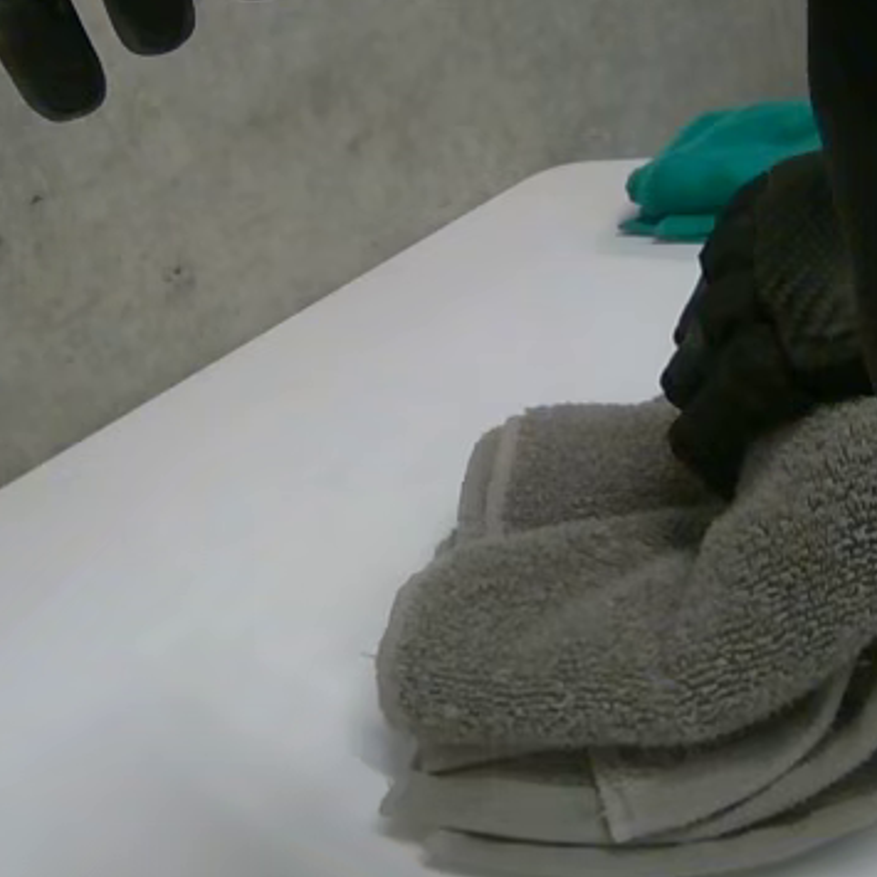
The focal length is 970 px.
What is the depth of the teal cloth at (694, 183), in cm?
71.6
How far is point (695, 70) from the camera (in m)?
1.198
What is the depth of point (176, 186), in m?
0.734
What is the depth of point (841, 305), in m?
0.257
